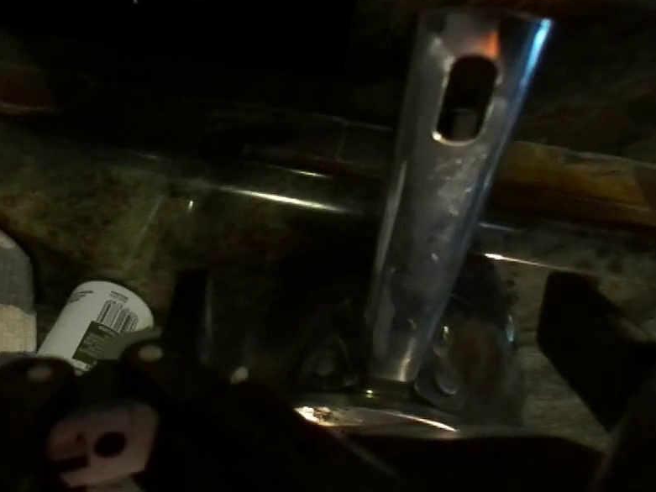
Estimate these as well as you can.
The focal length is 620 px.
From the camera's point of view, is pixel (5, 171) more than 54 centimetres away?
Nope.
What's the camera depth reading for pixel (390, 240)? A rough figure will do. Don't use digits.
Nineteen centimetres.
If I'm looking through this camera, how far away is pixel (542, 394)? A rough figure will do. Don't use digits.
Thirty-seven centimetres.
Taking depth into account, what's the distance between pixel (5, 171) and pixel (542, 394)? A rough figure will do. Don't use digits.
Thirty-two centimetres.
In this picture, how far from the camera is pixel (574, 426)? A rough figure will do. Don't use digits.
Thirty-nine centimetres.
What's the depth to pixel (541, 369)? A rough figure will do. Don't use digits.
Thirty-five centimetres.
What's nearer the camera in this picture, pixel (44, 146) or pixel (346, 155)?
Pixel (44, 146).
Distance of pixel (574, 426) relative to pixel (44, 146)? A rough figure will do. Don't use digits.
Thirty-four centimetres.
